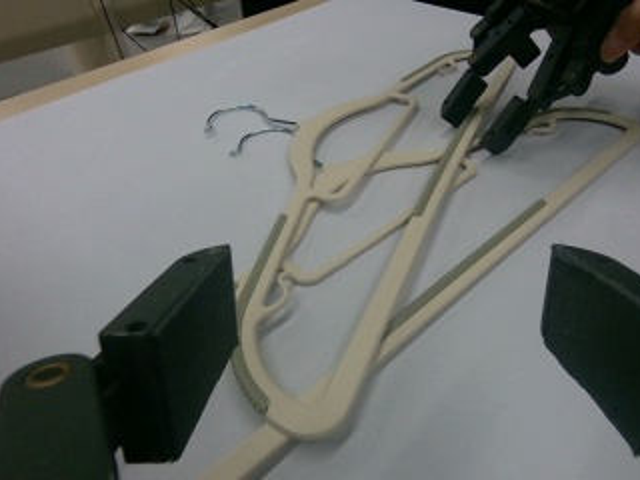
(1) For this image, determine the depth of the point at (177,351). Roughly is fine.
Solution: 7 cm from the camera.
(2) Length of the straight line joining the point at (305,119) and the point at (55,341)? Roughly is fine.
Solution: Around 24 cm.
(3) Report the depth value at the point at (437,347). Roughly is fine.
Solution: The point at (437,347) sits about 20 cm away.
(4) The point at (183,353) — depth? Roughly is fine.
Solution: It's roughly 8 cm from the lens.
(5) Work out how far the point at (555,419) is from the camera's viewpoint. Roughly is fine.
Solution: I'd estimate 18 cm.
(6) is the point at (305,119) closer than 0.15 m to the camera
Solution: No
